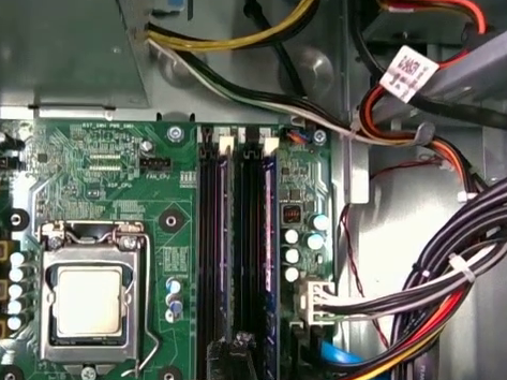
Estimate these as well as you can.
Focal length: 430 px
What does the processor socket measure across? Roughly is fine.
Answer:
0.03 meters.
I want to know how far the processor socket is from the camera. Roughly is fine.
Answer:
0.20 meters.
